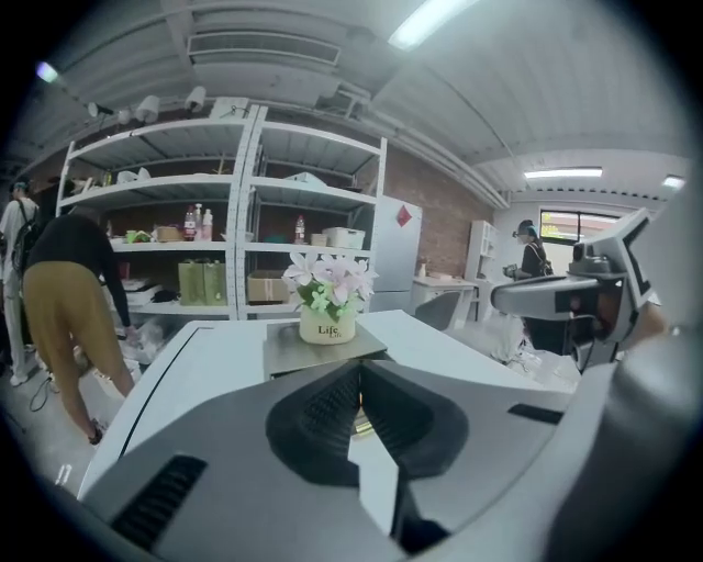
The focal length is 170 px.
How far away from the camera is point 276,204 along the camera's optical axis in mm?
1450

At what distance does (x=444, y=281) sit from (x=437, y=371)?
2.163m

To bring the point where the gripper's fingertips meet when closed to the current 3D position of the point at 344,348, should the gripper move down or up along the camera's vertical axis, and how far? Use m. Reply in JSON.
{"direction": "down", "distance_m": 0.087}

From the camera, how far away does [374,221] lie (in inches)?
48.82

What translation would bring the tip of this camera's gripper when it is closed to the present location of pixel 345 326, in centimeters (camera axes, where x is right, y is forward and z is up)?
(-2.6, 22.9, -4.3)

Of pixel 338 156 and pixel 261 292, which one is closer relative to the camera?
pixel 261 292

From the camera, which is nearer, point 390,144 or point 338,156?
point 338,156

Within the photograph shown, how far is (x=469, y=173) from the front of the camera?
2.172 m

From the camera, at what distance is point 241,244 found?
0.910m

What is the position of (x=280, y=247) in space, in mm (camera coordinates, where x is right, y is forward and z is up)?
(-487, 1040, 220)

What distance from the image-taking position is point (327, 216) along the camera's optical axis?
1.713m

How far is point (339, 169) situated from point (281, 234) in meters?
0.916

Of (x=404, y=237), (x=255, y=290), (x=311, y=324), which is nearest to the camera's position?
(x=311, y=324)

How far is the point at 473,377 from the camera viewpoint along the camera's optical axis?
30.5cm

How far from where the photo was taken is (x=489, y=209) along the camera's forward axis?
3069 mm

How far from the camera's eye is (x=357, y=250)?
1.233 m

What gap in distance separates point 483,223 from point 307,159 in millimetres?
3165

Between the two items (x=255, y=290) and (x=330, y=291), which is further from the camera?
(x=255, y=290)

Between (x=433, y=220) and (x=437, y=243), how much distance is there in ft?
1.267

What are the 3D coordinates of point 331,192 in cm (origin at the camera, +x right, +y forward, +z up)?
(-16.0, 107.7, 61.7)

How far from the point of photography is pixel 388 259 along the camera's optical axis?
57.39 inches

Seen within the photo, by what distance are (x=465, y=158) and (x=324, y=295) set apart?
11.193 feet

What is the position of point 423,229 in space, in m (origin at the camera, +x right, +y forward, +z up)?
(1.053, 2.356, 0.771)

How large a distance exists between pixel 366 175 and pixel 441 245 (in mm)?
1665

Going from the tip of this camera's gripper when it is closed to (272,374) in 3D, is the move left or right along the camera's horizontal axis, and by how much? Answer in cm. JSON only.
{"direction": "left", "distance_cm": 13.9}

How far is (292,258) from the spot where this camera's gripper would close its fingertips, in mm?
213

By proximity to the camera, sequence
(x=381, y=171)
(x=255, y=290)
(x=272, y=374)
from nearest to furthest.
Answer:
(x=272, y=374) → (x=255, y=290) → (x=381, y=171)
